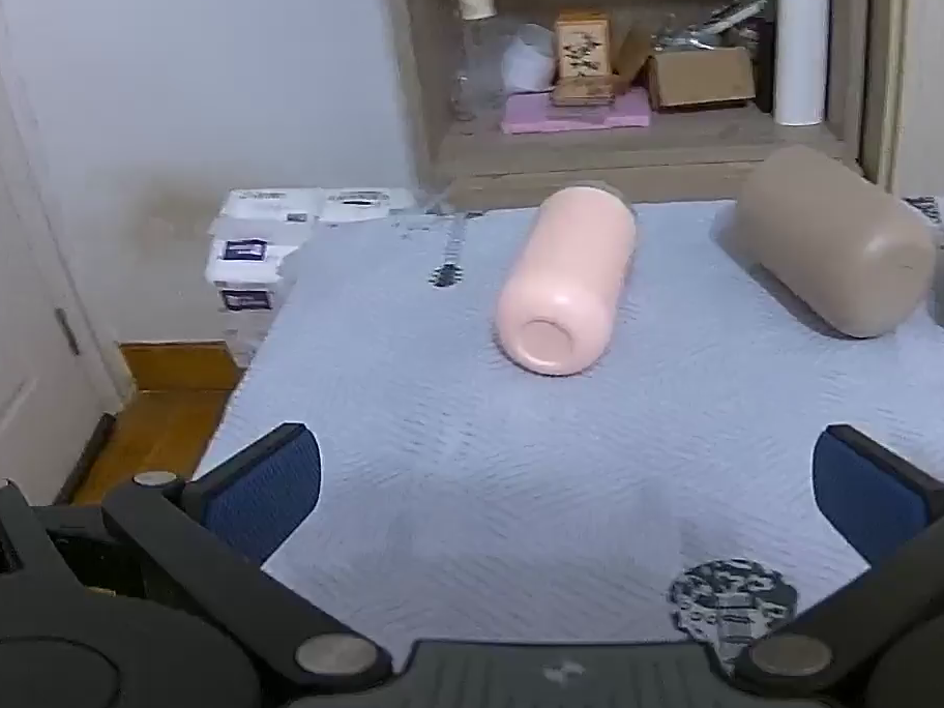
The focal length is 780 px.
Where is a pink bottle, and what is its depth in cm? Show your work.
Position in the image: (557, 305)
Opposite edges: (514, 266), (619, 292)
Size in the image = sqrt((619 - 514)**2 + (292 - 266)**2) = 108 px
True size ~ 5.3 cm
Distance from the camera = focal length * true size / size in the image = 780 * 5.3 / 108 = 38.3 cm
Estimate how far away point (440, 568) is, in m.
0.285
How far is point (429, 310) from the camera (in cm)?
44.5
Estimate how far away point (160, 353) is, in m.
1.423
